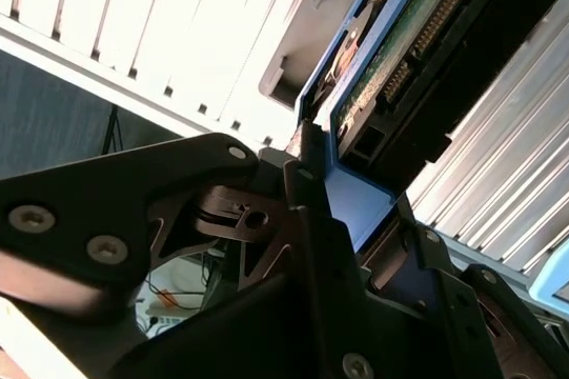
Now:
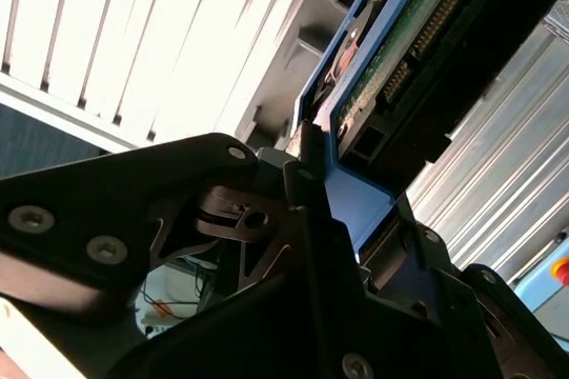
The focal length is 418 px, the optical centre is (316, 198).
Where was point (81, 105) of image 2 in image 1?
[95, 57]
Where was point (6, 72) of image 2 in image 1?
[15, 18]
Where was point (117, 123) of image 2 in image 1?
[132, 77]
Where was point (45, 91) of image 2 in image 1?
[57, 40]
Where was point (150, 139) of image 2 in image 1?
[168, 95]
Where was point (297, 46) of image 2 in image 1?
out of view
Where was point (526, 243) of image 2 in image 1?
[560, 211]
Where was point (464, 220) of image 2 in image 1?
[496, 185]
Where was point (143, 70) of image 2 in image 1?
[162, 16]
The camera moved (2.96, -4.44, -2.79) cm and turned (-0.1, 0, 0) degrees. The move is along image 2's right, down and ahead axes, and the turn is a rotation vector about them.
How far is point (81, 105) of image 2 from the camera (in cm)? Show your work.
In image 1: (95, 57)
Lens distortion: small
Corrected for the turn = (95, 57) rotated by (0.1, 0, 0) degrees = (95, 56)
Disparity in y = 56 − 105 = -49 px
Pixels from centre = 56 − 198 = -142 px
Depth = (focal length × move down − pixels from centre × move ahead) / disparity = (418 × (-4.44) − (-142) × (-2.79)) / (-49) = (-1855.92 − 396.18) / (-49) = -2252.1 / (-49) = 46.0 cm
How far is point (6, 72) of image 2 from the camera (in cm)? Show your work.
In image 1: (15, 18)
Lens distortion: small
Corrected for the turn = (15, 18) rotated by (0.1, 0, 0) degrees = (15, 17)
Disparity in y = 17 − 72 = -55 px
Pixels from centre = 17 − 198 = -181 px
Depth = (focal length × move down − pixels from centre × move ahead) / disparity = (418 × (-4.44) − (-181) × (-2.79)) / (-55) = (-1855.92 − 504.99) / (-55) = -2360.91 / (-55) = 42.9 cm
